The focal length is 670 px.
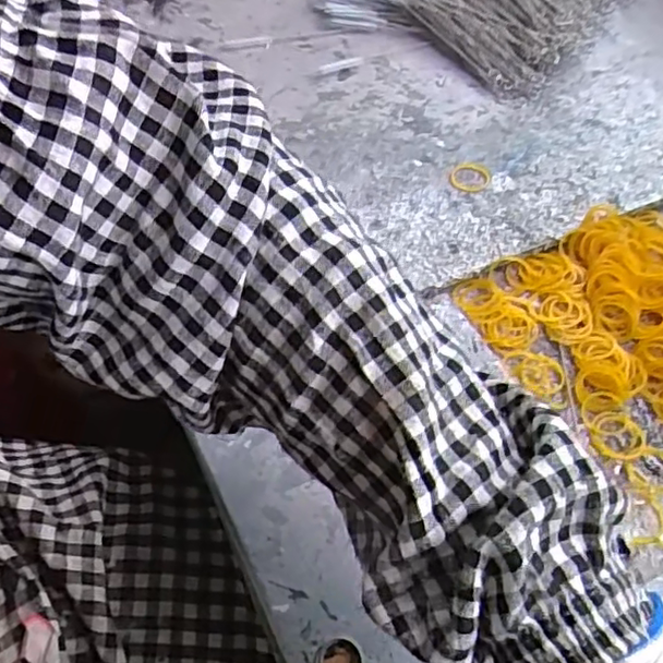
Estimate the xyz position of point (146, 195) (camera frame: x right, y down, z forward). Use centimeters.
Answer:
(-6.1, -4.5, 22.1)

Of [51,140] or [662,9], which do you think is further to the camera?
[662,9]

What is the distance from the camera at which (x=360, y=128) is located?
0.52 m

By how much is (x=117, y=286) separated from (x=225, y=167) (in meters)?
0.06

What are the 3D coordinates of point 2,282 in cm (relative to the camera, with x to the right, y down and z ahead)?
(-10.4, -1.5, 21.2)

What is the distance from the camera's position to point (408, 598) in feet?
0.72

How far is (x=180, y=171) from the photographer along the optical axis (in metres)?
0.22

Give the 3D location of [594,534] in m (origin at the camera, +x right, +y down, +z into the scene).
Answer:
(0.086, 0.067, 0.219)

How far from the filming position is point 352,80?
1.787ft

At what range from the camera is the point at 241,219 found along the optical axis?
0.22 m

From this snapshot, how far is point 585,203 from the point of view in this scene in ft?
1.57

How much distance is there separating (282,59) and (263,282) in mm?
411

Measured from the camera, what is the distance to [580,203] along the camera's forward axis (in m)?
0.48

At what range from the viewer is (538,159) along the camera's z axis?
0.50 metres

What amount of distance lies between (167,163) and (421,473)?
0.13m

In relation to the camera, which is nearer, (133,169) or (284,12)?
(133,169)

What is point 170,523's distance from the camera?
0.43 meters

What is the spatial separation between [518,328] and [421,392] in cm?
24.0

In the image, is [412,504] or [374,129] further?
[374,129]

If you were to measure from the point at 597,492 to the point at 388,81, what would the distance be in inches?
16.55

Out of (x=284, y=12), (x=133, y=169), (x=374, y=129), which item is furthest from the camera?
(x=284, y=12)

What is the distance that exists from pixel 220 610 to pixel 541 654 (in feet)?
0.83

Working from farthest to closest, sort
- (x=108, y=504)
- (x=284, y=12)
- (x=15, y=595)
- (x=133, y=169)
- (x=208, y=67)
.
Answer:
(x=284, y=12), (x=108, y=504), (x=15, y=595), (x=208, y=67), (x=133, y=169)
